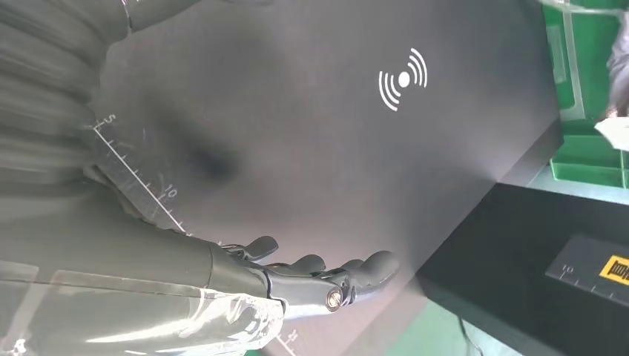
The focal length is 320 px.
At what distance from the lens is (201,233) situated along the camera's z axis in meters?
0.21

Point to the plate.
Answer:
[297, 133]

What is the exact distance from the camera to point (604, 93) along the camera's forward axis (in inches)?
14.36

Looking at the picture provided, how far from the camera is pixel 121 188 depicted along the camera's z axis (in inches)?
7.25

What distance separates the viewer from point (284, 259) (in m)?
0.24

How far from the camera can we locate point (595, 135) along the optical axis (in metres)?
0.38
